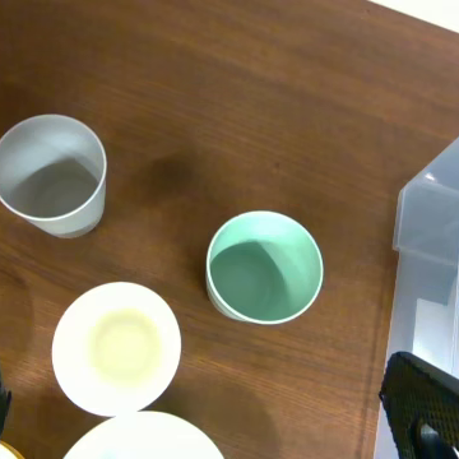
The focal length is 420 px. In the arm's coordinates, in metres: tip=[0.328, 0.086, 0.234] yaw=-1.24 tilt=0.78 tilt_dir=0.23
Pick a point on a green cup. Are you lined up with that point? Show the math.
Green cup: pixel (264, 259)
Where the gripper would land if it went straight down: (168, 372)
Offset right in the picture ≈ 0.079 m
Offset up in the picture ≈ 0.089 m
Picture right, in the arm's axes = (cos(yaw), sin(yaw)) = (cos(-1.24), sin(-1.24)) = (0.325, -0.946)
Picture up, in the arm's axes = (-sin(yaw), cos(yaw)) = (0.946, 0.325)
Move = offset right × picture right + offset up × picture up = 0.079 × (0.325, -0.946) + 0.089 × (0.946, 0.325) = (0.110, -0.046) m
Goal = tip + move = (0.328, 0.086) + (0.110, -0.046) = (0.438, 0.040) m
Distance to move = √(0.110² + (-0.046)²) = 0.119 m
Lined up (within 0.02 m)? 0.119 ≥ 0.02, so no
